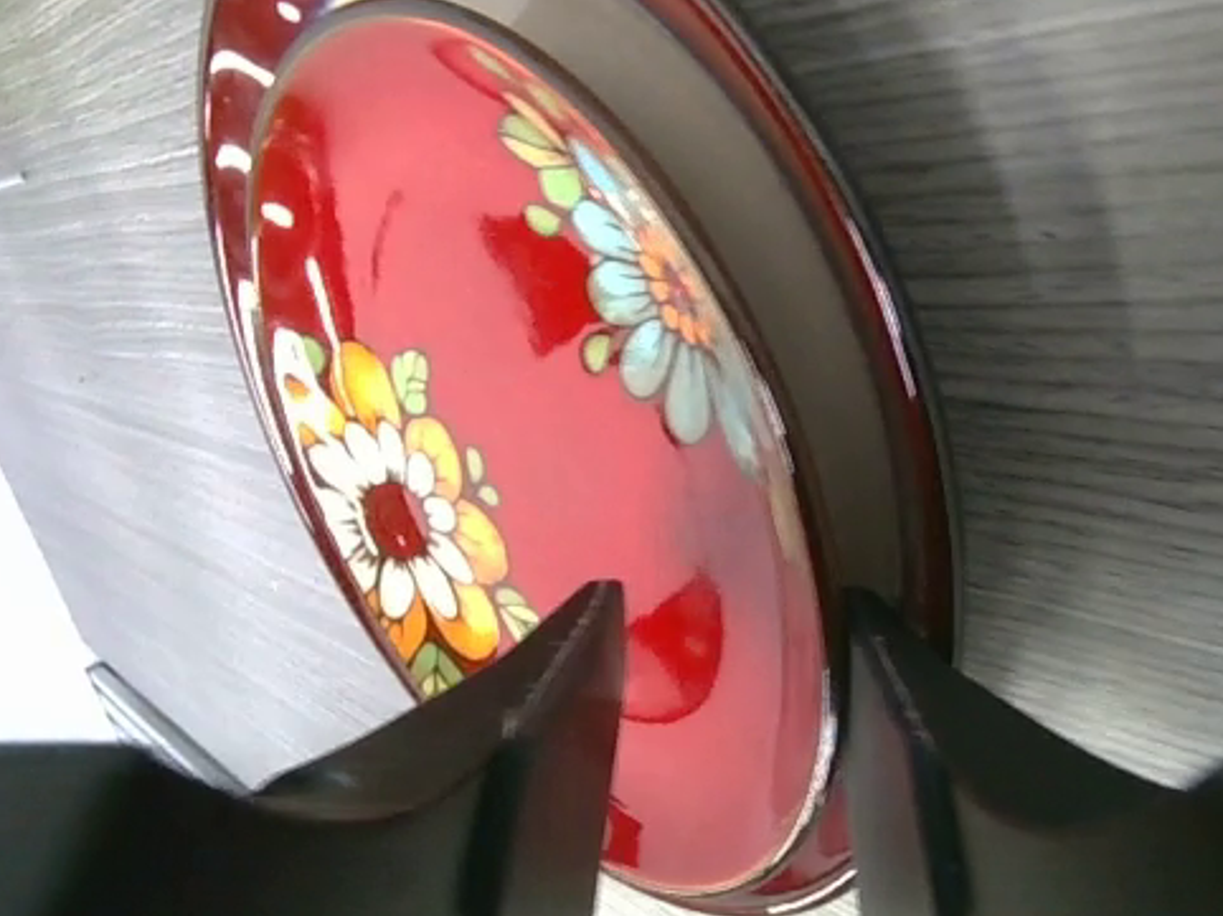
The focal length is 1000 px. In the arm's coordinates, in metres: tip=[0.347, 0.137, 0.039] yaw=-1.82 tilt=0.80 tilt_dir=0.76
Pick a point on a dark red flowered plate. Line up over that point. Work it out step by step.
Dark red flowered plate: pixel (513, 384)
Where the gripper would land: (734, 598)
Error right in the image ≈ -0.055 m
Error up in the image ≈ 0.019 m
Image right, in the arm's axes = (cos(yaw), sin(yaw)) = (cos(-1.82), sin(-1.82)) = (-0.247, -0.969)
Image up, in the arm's axes = (-sin(yaw), cos(yaw)) = (0.969, -0.247)
Move = error right × image right + error up × image up = -0.055 × (-0.247, -0.969) + 0.019 × (0.969, -0.247) = (0.032, 0.049) m
Goal = tip + move = (0.347, 0.137) + (0.032, 0.049) = (0.379, 0.186) m
Length of the move = √(0.032² + 0.049²) = 0.059 m
Lined up already (within 0.02 m)? 0.059 ≥ 0.02, so no
